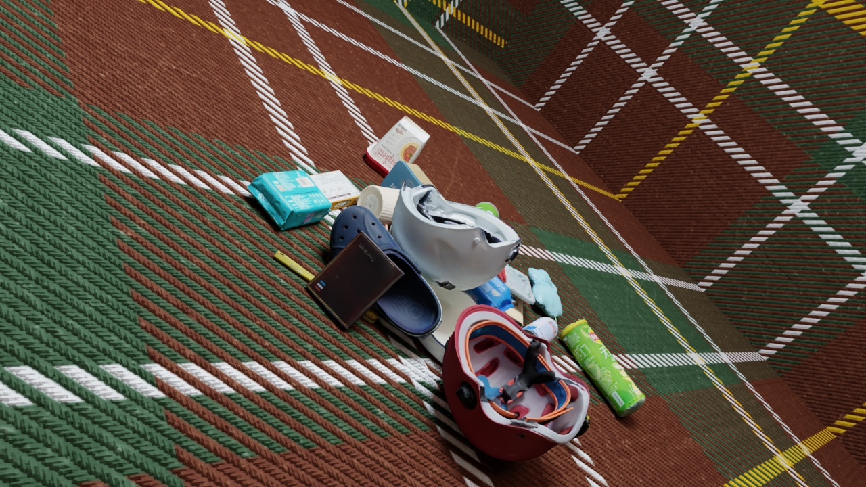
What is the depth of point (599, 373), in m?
1.318
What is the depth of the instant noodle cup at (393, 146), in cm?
145.7
